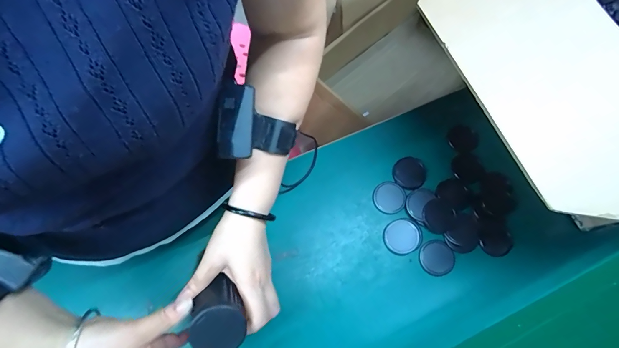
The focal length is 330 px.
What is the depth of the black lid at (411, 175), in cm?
53.1
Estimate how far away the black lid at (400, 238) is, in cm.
49.6
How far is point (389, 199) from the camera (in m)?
0.52
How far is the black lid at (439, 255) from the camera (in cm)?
49.0
